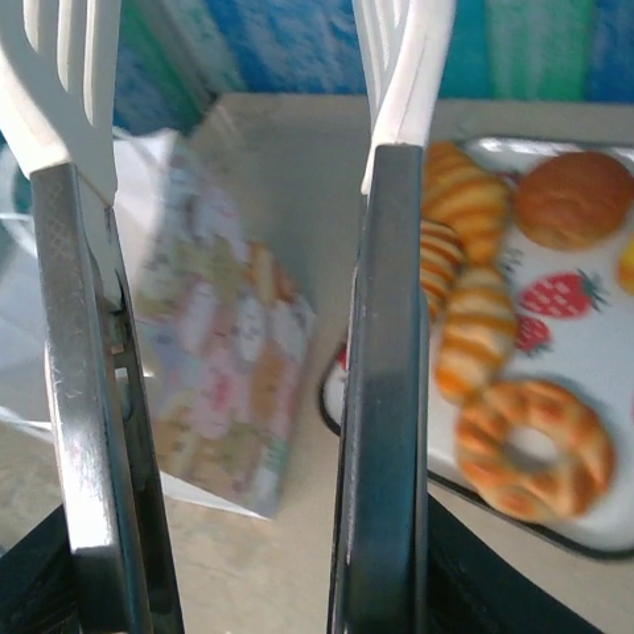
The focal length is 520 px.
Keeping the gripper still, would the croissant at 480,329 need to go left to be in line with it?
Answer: Yep
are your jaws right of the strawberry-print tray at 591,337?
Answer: Nope
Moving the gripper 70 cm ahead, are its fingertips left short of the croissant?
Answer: Nope
